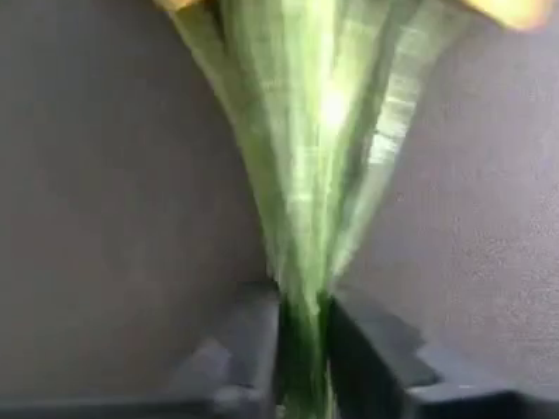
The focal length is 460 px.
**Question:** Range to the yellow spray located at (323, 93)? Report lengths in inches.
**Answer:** Approximately 4.0 inches.

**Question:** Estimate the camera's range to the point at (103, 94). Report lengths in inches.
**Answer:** Approximately 3.9 inches.

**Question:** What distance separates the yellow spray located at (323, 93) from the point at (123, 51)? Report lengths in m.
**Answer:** Approximately 0.046 metres.

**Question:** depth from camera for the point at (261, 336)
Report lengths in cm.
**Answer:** Approximately 7.3 centimetres.

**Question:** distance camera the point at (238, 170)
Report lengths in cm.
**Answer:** Approximately 9.9 centimetres.

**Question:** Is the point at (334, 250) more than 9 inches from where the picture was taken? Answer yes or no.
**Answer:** No.

